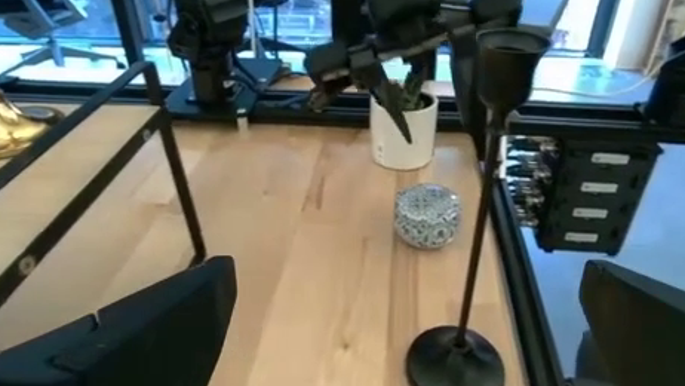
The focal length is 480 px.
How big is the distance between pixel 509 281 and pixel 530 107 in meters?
0.32

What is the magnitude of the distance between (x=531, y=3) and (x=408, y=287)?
0.73 meters

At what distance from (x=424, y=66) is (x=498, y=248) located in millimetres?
215

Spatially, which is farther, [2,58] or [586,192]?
[2,58]

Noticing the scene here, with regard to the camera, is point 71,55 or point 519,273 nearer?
point 519,273

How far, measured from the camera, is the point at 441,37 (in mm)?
409

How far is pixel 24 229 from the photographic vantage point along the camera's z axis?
0.24m

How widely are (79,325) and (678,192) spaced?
240.9cm

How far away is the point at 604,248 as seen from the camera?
26.92 inches

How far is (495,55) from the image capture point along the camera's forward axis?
199 mm

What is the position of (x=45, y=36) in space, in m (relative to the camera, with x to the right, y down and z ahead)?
(-1.795, -0.947, 2.955)

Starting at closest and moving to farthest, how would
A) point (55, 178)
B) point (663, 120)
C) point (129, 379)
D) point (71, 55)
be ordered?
point (129, 379)
point (55, 178)
point (663, 120)
point (71, 55)

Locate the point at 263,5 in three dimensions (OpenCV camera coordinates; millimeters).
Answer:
(-472, -1125, 2895)

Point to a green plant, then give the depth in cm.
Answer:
(420, 141), 54.4 cm

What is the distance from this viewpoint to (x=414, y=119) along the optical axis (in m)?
0.53

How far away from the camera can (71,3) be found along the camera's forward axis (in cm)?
274.6

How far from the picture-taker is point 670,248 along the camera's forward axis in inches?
66.16

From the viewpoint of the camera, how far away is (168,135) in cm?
37.3
